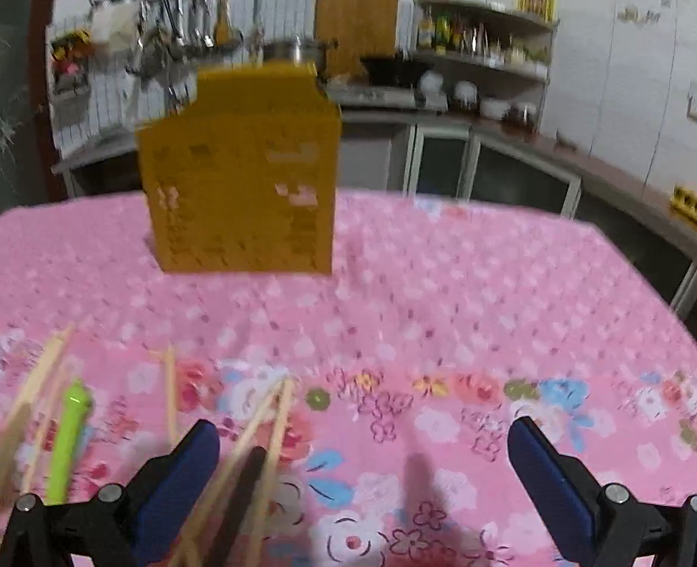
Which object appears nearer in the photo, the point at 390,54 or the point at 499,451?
the point at 499,451

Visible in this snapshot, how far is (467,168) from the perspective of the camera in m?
1.38

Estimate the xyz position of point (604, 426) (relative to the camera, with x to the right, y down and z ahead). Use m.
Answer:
(0.170, 0.090, 0.171)

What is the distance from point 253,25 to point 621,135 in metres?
1.69

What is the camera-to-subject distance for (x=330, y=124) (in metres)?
0.22

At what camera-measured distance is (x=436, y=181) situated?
4.615 ft

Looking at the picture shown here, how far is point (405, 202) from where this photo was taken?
421 millimetres

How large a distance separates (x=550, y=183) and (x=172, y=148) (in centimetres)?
120.3

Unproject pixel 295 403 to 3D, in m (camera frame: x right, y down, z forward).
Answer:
(-0.030, 0.065, 0.183)

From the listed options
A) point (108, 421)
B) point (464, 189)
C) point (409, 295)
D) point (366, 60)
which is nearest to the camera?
point (108, 421)

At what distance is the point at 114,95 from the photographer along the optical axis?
1.08 meters

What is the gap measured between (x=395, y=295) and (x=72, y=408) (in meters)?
0.24

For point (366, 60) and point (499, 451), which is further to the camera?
point (366, 60)

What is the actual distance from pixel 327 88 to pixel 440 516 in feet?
4.00

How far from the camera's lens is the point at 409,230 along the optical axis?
36.2 cm

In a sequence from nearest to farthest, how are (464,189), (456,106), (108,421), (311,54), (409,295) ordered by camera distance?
(108,421)
(409,295)
(311,54)
(464,189)
(456,106)

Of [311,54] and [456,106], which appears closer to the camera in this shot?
[311,54]

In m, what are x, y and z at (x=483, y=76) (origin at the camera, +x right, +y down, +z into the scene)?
(0.752, -1.212, 1.652)

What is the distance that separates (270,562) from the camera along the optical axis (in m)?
0.11

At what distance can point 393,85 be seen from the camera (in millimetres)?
1269

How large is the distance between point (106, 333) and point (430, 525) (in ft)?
0.80

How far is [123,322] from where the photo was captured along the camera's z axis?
222mm

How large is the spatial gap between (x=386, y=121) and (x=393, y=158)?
195 millimetres
